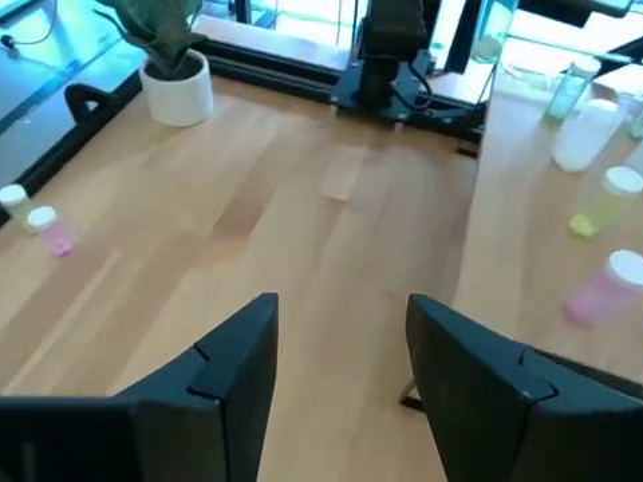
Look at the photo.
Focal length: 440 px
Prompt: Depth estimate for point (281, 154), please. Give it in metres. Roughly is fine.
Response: Approx. 0.63 metres

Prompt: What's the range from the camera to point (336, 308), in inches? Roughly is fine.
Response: Approx. 19 inches

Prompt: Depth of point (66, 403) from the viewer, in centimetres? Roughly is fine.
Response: Approx. 4 centimetres

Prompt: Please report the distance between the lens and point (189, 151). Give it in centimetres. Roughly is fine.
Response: Approx. 62 centimetres

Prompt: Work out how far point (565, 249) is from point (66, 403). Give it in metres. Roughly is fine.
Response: Approx. 0.40 metres

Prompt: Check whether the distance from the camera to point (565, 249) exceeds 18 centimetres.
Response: Yep

